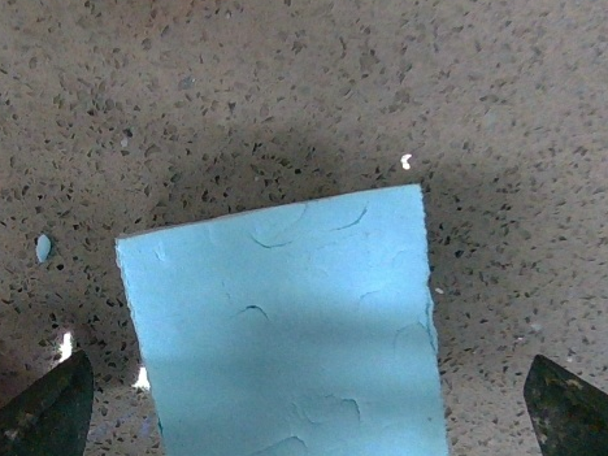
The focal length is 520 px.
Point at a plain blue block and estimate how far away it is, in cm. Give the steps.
Pixel: (283, 317)
Edges: (150, 382), (431, 322)
Size in pixels = sqrt((431 - 150)^2 + (382 - 322)^2) = 287 px
True size ≈ 5.6 cm
Depth = focal length * true size / size in pixels = 520 * 5.6 / 287 = 10.1 cm
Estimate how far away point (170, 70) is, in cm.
14.9
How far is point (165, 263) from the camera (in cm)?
9.5
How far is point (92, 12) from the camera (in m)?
0.14
